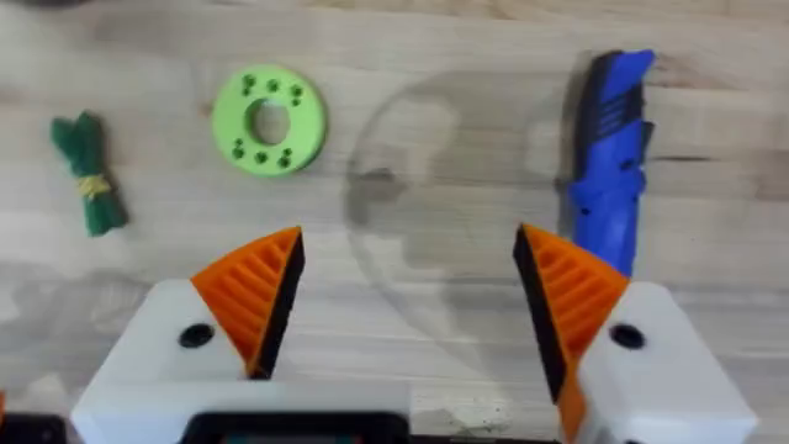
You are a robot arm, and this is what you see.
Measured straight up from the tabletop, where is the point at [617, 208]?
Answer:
0.040 m
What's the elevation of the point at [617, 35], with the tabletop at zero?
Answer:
0.000 m
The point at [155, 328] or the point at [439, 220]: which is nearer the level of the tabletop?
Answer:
the point at [439, 220]
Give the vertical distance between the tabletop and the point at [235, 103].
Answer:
0.021 m
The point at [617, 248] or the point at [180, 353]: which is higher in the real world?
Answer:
the point at [180, 353]
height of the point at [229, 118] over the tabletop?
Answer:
0.020 m
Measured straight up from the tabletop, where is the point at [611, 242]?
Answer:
0.039 m
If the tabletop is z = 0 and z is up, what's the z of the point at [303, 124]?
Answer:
0.021 m
